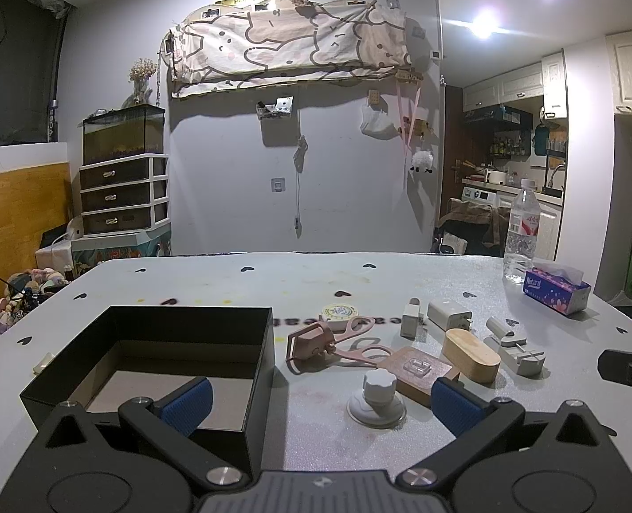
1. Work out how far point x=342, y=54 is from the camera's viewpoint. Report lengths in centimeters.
approx. 111.2 centimeters
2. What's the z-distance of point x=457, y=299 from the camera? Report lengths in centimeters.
approx. 52.1 centimeters
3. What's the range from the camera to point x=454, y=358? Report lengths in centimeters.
approx. 33.9 centimeters
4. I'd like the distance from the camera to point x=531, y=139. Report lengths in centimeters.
approx. 248.1 centimeters
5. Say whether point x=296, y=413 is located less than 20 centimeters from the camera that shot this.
no
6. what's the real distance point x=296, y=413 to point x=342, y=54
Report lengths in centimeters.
approx. 125.8 centimeters
